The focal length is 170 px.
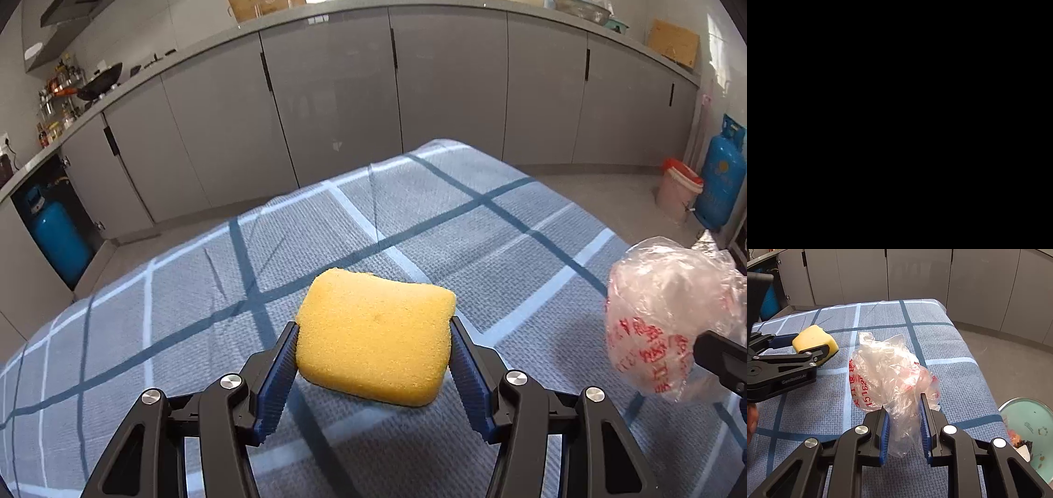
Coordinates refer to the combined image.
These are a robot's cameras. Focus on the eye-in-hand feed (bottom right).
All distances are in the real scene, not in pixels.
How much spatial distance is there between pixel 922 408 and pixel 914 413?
14mm

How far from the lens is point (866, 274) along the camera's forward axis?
1035 mm

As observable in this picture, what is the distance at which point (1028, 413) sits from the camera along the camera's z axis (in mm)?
310

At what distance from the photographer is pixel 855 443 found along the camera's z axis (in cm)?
6.9

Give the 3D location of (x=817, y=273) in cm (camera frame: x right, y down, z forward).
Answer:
(-72.9, -85.5, 112.5)

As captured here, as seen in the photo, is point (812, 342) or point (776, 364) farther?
point (812, 342)

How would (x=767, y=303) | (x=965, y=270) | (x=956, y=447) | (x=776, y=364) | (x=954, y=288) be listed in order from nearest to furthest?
1. (x=956, y=447)
2. (x=776, y=364)
3. (x=965, y=270)
4. (x=954, y=288)
5. (x=767, y=303)

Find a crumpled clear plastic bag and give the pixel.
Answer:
(889, 375)

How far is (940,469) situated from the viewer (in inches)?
5.51

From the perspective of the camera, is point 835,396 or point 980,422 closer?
point 980,422

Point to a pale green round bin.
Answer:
[1037, 436]

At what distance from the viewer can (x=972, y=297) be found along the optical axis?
0.920m

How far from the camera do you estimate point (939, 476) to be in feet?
0.441

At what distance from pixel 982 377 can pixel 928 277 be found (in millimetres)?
938

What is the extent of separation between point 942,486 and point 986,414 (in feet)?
0.325

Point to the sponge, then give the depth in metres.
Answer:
[814,342], 0.203 metres

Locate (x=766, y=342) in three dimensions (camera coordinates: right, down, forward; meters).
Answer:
(-0.178, -0.035, 0.163)

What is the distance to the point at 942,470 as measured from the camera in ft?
0.455

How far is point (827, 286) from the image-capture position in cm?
120.3

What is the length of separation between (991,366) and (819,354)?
3.161 ft
